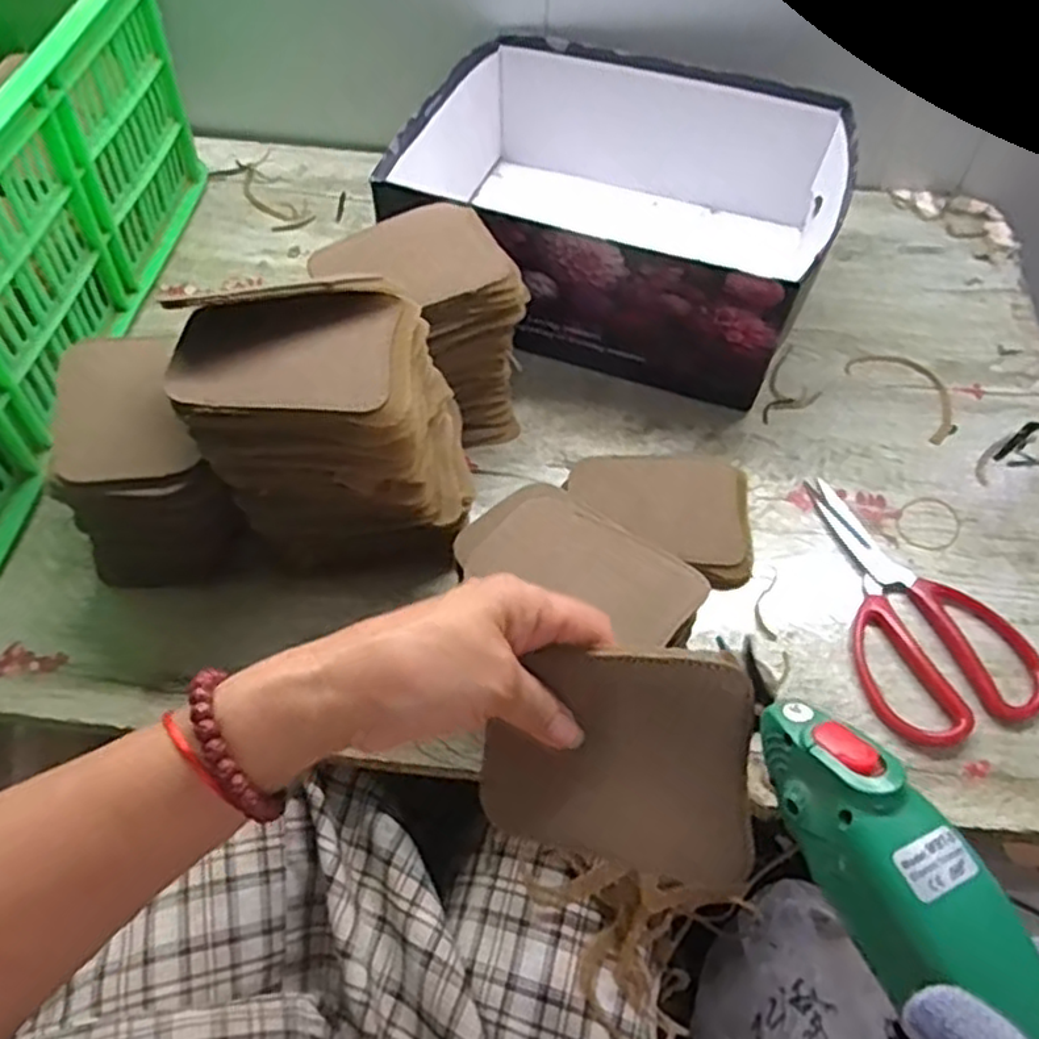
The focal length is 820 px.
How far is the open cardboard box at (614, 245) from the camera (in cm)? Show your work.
Opposite edges: (390, 143), (822, 264)
True span: about 36.3 cm
Apparent span = sqrt((822 - 390)^2 + (264 - 143)^2) = 449 px
Distance from the camera = focal length * true span / apparent span = 820 * 36.3 / 449 = 66.3 cm
